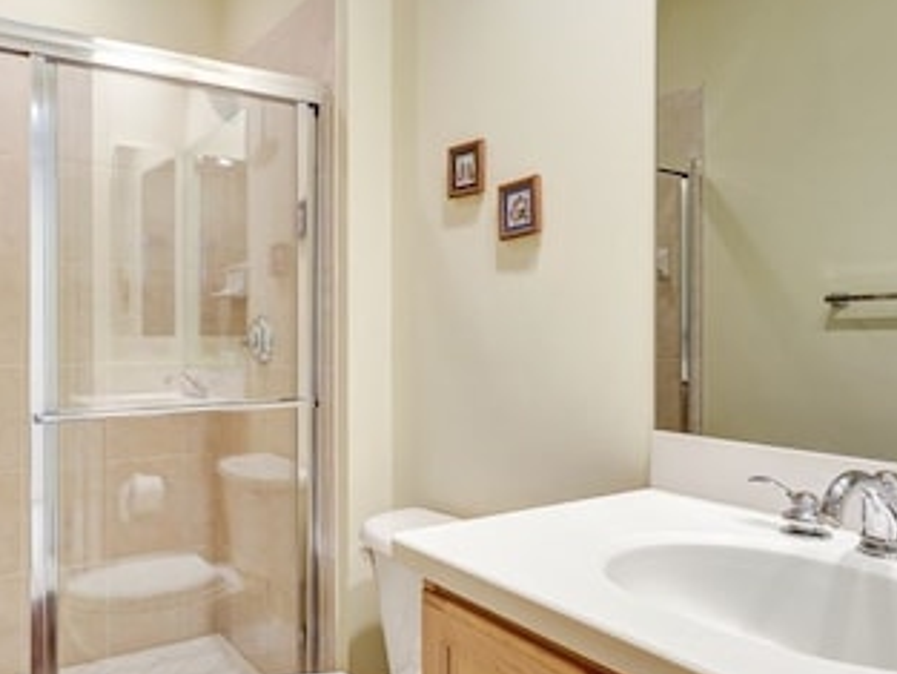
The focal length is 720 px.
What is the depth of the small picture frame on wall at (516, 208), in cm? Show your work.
Endpoints: (519, 178), (519, 238)
True size ≈ 13.2 cm
Size in pixels = 238 - 178 = 60 px
Depth = focal length * true size / size in pixels = 720 * 13.2 / 60 = 158.4 cm
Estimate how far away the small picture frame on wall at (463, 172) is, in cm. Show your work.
Endpoints: (465, 141), (465, 198)
True size ≈ 13.6 cm
Size in pixels = 198 - 141 = 57 px
Depth = focal length * true size / size in pixels = 720 * 13.6 / 57 = 171.8 cm
